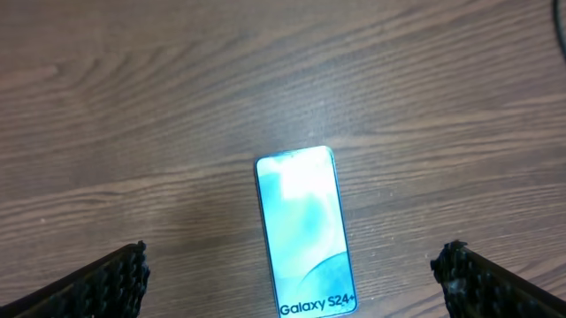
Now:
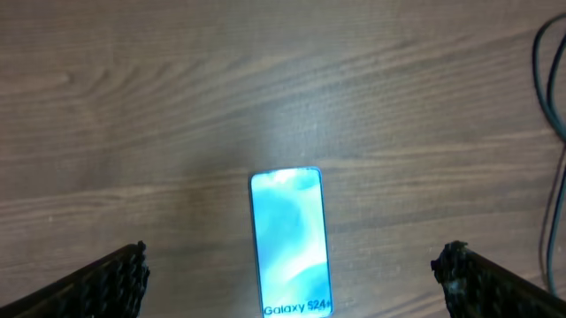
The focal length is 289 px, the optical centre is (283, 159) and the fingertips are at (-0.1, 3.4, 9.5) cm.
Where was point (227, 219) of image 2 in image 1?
[233, 210]
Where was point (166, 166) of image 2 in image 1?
[164, 156]
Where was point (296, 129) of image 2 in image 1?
[302, 107]
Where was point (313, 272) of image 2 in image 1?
[332, 264]
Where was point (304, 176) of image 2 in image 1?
[315, 157]
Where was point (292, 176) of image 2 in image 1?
[301, 158]
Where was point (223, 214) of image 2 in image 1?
[228, 204]
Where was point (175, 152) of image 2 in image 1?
[173, 140]
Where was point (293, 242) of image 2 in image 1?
[307, 231]
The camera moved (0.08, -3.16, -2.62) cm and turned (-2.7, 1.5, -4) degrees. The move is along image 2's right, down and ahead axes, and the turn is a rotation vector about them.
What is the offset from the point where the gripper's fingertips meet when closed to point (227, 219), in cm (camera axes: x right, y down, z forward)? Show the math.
In image 1: (233, 210)
Lens distortion: small
With the camera's turn undone = (233, 210) rotated by (2.7, -1.5, 4) degrees = (223, 192)
Parallax in y = 192 - 219 = -27 px
Pixels from centre = 192 - 159 = 33 px
Depth = (focal length * move down - pixels from centre * move ahead) / parallax = (289 * (-3.16) - 33 * (-2.62)) / (-27) = (-913.24 - (-86.46)) / (-27) = -826.78 / (-27) = 30.6 cm
Right of the camera = (x - centre x) * depth / focal length = (227 - 283) * 30.6 / 289 = -5.9 cm
Down from the camera = (y - centre y) * depth / focal length = (219 - 159) * 30.6 / 289 = 6.4 cm
Offset = (right, down, depth) - fingertips = (-5.9, 6.4, 30.6) - (-0.1, 3.4, 9.5) = (-5.8, 3.0, 21.1) cm
Would the fingertips close on that exact spot? no
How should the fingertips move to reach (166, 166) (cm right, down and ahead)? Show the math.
In image 1: (164, 156)
Lens distortion: small
With the camera's turn undone = (164, 156) rotated by (2.7, -1.5, 4) degrees = (156, 134)
Parallax in y = 134 - 166 = -32 px
Pixels from centre = 134 - 159 = -25 px
Depth = (focal length * move down - pixels from centre * move ahead) / parallax = (289 * (-3.16) - (-25) * (-2.62)) / (-32) = (-913.24 - 65.5) / (-32) = -978.74 / (-32) = 30.6 cm
Right of the camera = (x - centre x) * depth / focal length = (166 - 283) * 30.6 / 289 = -12.4 cm
Down from the camera = (y - centre y) * depth / focal length = (166 - 159) * 30.6 / 289 = 0.7 cm
Offset = (right, down, depth) - fingertips = (-12.4, 0.7, 30.6) - (-0.1, 3.4, 9.5) = (-12.3, -2.7, 21.1) cm
Would the fingertips close on that exact spot? no
